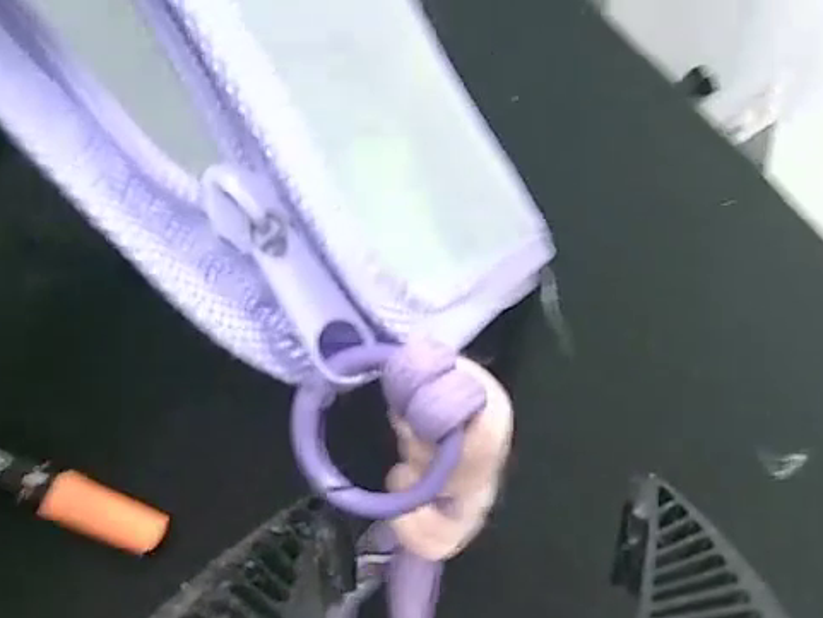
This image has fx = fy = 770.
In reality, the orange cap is 0.4 inches wide.
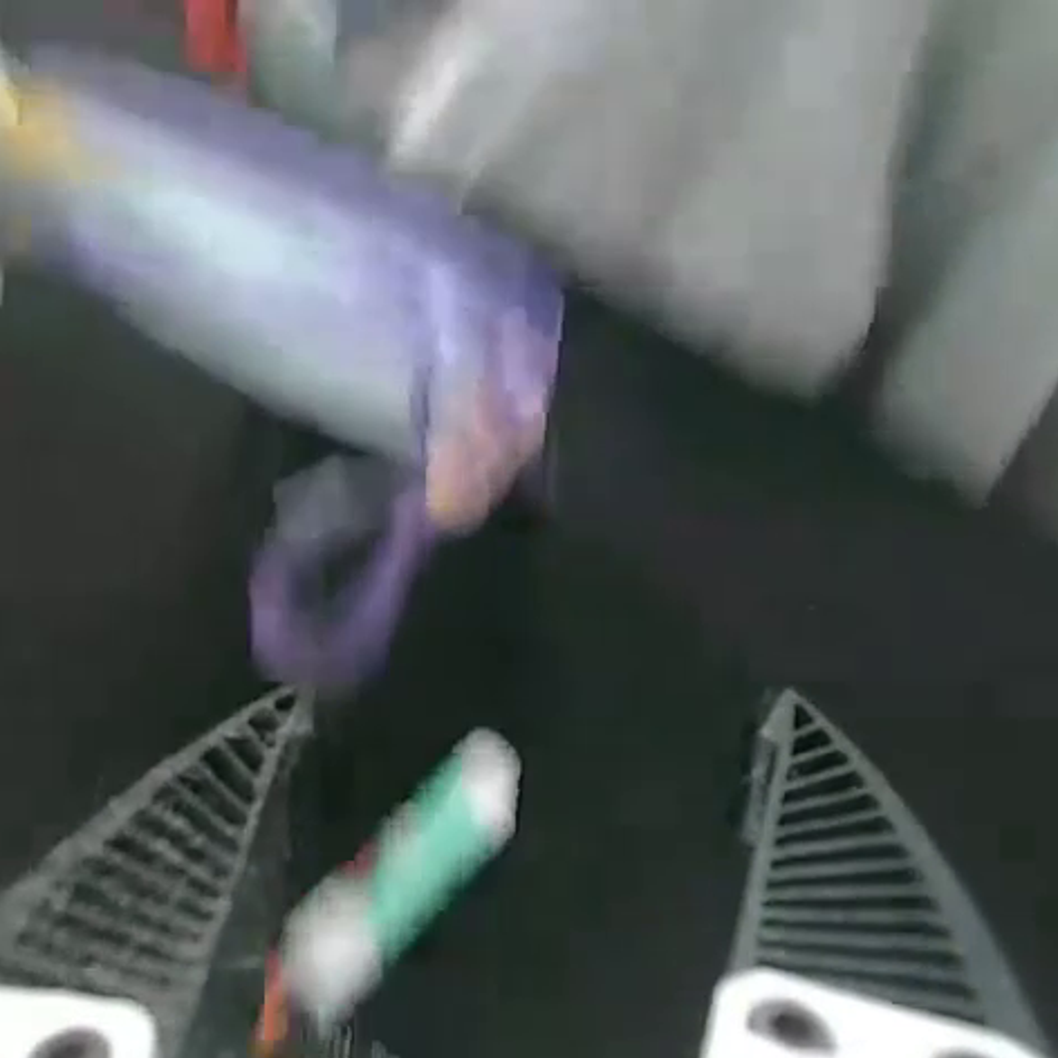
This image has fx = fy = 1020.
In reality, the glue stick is 1.1 inches wide.
